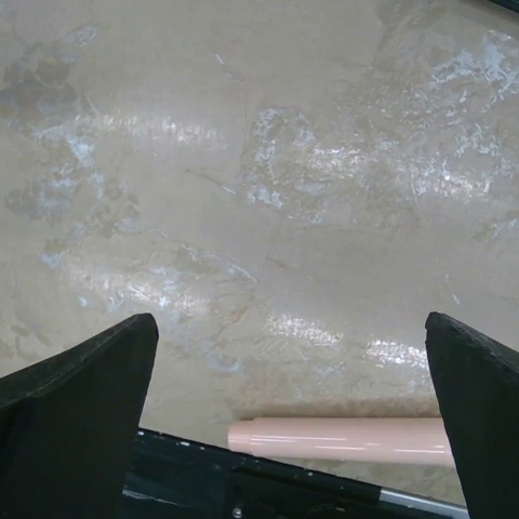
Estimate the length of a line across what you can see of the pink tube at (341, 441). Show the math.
Actual size: about 3.2 cm
Opposite edges: (341, 459), (343, 417)
Size in the image = sqrt((343 - 341)^2 + (459 - 417)^2) = 42 px
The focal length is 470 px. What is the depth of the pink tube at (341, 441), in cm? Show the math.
Distance from the camera = focal length * actual size / size in the image = 470 * 3.2 / 42 = 35.8 cm
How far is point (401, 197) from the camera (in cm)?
35.5
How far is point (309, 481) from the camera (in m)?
0.41
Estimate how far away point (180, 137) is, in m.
0.37
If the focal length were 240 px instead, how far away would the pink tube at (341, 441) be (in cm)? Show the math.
Distance from the camera = focal length * actual size / size in the image = 240 * 3.2 / 42 = 18.3 cm
